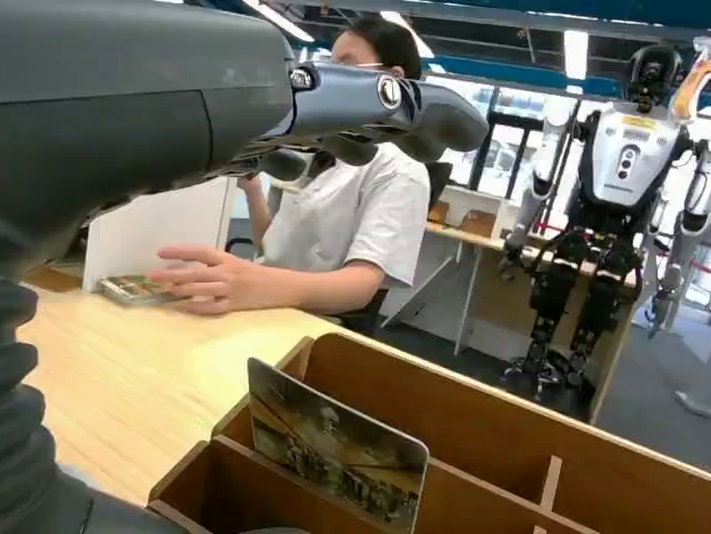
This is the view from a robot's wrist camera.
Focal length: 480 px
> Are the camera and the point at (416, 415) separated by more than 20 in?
no
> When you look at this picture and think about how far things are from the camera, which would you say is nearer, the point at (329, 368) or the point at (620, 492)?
The point at (620, 492) is closer to the camera.
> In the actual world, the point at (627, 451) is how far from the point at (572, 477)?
My estimate is 0.7 in.
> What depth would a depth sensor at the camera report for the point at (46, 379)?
Roughly 13.8 in from the viewpoint.
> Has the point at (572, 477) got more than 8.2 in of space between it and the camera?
no
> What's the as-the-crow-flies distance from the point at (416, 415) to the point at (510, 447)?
Roughly 1.3 in.
